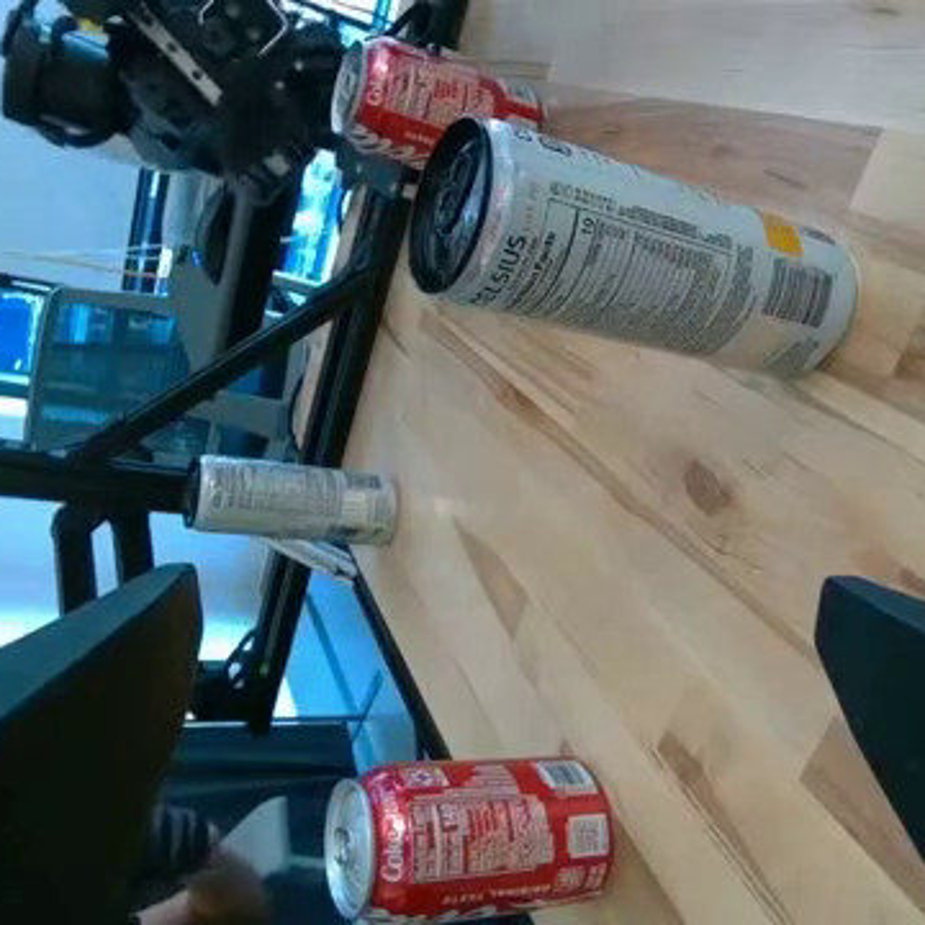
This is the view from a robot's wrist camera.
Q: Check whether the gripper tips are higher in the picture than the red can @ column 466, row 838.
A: Yes.
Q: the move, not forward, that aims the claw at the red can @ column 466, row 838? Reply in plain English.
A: I'd say 0.3 cm to the left and 21.4 cm down.
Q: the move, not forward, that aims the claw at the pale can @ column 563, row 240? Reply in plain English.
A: I'd say 2.4 cm to the right and 3.1 cm up.
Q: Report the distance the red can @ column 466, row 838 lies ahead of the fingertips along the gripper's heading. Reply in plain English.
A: 17.5 cm in the pointing direction.
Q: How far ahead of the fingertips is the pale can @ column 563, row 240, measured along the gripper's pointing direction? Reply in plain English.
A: Around 16.1 cm to go.
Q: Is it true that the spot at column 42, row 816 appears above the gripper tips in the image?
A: No.
